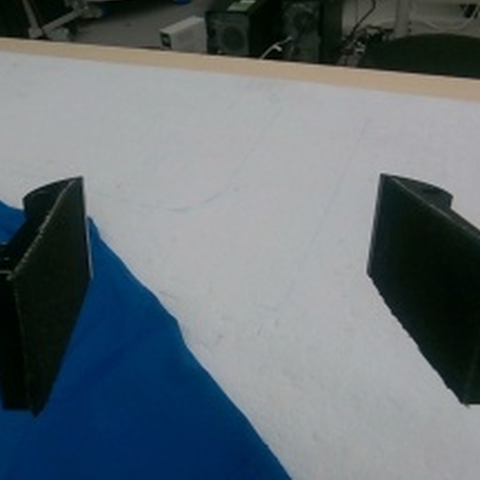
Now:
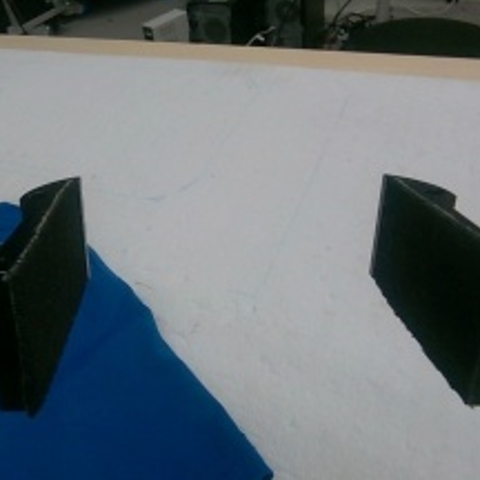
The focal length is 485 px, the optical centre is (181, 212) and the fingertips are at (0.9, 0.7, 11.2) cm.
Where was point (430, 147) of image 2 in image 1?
[451, 169]
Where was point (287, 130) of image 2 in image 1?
[309, 146]
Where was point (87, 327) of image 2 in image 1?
[114, 335]
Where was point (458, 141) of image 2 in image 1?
[479, 164]
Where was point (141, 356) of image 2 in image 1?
[166, 365]
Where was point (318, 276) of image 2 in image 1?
[340, 293]
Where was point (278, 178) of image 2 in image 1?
[301, 195]
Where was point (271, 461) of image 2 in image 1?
[294, 473]
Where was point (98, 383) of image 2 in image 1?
[124, 389]
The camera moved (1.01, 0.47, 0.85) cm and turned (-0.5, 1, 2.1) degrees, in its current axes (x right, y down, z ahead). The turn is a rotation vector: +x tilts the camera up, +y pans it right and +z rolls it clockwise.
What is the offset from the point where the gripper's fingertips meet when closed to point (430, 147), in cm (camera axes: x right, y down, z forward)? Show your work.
In image 1: (451, 169)
Lens distortion: small
Corrected for the turn = (451, 169) rotated by (0.5, -1, -2.1) degrees = (438, 156)
Shift in y = 156 - 147 = 9 px, too small to triangulate
Estimated depth ≈ 31.3 cm
Right of the camera = (x - centre x) * depth / focal length = (430 - 181) * 31.3 / 485 = 16.1 cm
Down from the camera = (y - centre y) * depth / focal length = (147 - 212) * 31.3 / 485 = -4.2 cm
Offset = (right, down, depth) - fingertips = (16.1, -4.2, 31.3) - (0.9, 0.7, 11.2) = (15.2, -4.9, 20.1) cm
Would the fingertips close on that exact spot? no
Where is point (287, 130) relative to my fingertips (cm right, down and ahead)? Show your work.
In image 1: (309, 146)
Lens distortion: small, but there's too little parallax to triangulate reliably
Estimated depth ≈ 35.4 cm
Right of the camera = (x - centre x) * depth / focal length = (287 - 181) * 35.4 / 485 = 7.7 cm
Down from the camera = (y - centre y) * depth / focal length = (130 - 212) * 35.4 / 485 = -6.0 cm
Offset = (right, down, depth) - fingertips = (7.7, -6.0, 35.4) - (0.9, 0.7, 11.2) = (6.8, -6.7, 24.2) cm
Would the fingertips close on that exact spot? no
